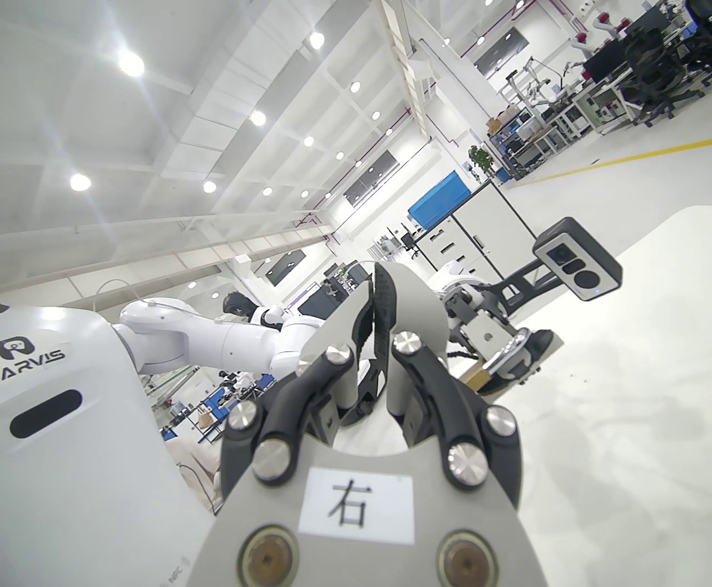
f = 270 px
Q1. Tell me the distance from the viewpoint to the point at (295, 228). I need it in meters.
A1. 7.042 m.

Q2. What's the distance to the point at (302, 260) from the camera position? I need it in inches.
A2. 272.9 in.

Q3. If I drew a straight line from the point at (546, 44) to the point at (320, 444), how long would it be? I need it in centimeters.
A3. 811.0 cm.

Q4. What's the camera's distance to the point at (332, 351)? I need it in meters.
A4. 0.099 m.

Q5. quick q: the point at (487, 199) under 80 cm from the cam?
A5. No.

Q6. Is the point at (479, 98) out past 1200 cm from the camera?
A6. No.

